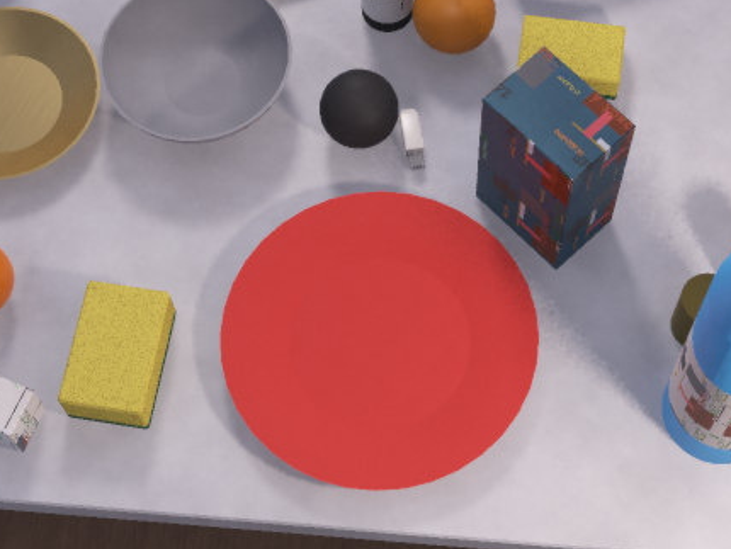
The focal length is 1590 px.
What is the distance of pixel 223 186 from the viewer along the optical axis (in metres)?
1.347

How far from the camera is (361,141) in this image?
1.317 meters

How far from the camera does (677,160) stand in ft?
4.404

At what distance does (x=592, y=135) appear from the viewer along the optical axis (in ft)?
3.826

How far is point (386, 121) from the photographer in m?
1.313

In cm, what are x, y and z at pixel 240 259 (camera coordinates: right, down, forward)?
(-10.4, -1.3, 132.1)

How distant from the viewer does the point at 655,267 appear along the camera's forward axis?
1305mm

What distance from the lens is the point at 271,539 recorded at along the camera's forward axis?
2.185 m

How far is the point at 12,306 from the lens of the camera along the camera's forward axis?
1.311 m

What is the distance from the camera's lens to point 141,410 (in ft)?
4.042
